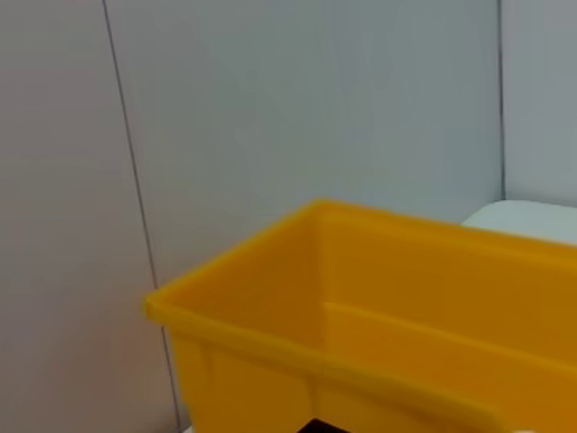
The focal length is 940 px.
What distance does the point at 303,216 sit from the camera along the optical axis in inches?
20.56

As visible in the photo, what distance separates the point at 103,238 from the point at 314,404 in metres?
0.16

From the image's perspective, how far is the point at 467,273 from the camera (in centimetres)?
48.2

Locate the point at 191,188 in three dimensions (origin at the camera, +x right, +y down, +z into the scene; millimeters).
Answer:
(-56, -16, 542)

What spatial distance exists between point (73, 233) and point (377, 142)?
0.27 metres

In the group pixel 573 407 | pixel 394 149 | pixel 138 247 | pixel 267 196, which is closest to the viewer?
pixel 573 407

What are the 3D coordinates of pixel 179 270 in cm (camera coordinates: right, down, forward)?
(-6.3, 3.1, 54.4)

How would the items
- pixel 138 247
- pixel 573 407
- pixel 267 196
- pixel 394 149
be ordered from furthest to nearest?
1. pixel 394 149
2. pixel 267 196
3. pixel 138 247
4. pixel 573 407

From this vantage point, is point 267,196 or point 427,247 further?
point 267,196

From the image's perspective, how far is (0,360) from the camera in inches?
18.04

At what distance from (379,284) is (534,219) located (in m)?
0.32

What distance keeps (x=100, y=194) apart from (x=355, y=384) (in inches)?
7.44

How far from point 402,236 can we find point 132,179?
0.15m

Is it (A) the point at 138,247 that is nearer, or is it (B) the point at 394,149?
(A) the point at 138,247

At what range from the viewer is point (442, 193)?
766 mm

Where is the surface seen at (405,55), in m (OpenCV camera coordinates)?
(0.086, -0.119, 0.692)

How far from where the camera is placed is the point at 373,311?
1.735 ft

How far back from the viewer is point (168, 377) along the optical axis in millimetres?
552

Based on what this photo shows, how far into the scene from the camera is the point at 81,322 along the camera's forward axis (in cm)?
49.3

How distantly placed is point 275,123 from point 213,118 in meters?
0.06

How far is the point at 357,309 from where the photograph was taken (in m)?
0.53

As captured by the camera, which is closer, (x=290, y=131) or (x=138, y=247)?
(x=138, y=247)

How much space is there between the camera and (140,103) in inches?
19.73
